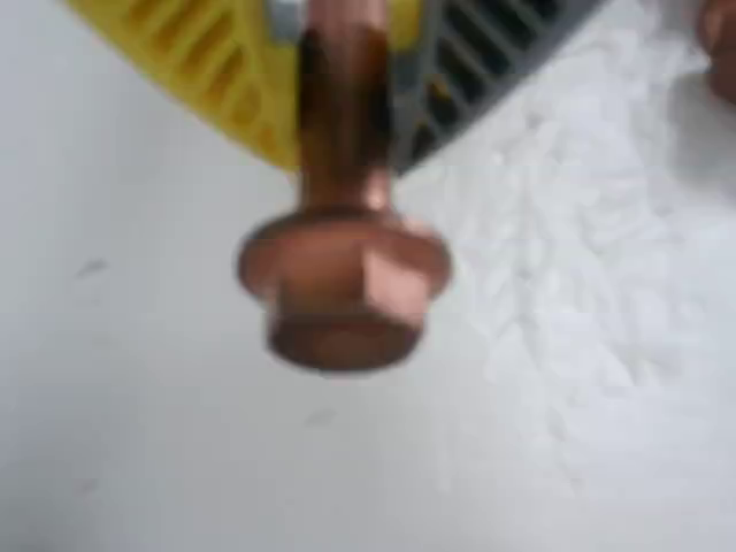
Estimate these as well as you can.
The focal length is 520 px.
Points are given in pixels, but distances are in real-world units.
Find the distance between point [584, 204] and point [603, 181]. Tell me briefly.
The 3D distance between point [584, 204] and point [603, 181] comes to 10 millimetres.

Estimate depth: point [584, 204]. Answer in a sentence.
The estimated depth of point [584, 204] from the camera is 184 millimetres.

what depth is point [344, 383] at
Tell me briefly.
The distance between the lens and point [344, 383] is 189 millimetres.

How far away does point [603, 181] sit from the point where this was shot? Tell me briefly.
In camera coordinates, point [603, 181] has a depth of 184 millimetres.

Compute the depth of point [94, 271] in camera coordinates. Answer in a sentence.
In this image, the depth of point [94, 271] is roughly 195 millimetres.

